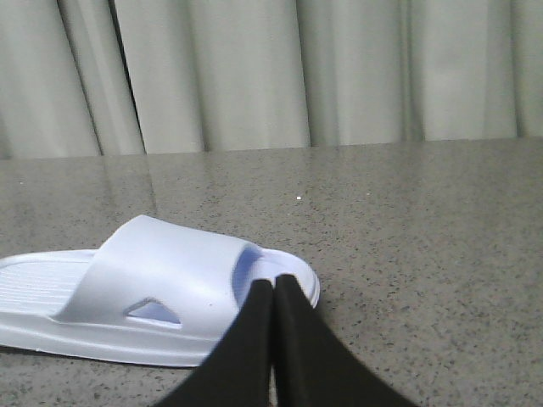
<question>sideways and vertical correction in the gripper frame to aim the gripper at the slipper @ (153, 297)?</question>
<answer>left: 64 mm / down: 59 mm</answer>
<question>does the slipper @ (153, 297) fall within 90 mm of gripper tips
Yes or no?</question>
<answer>no</answer>
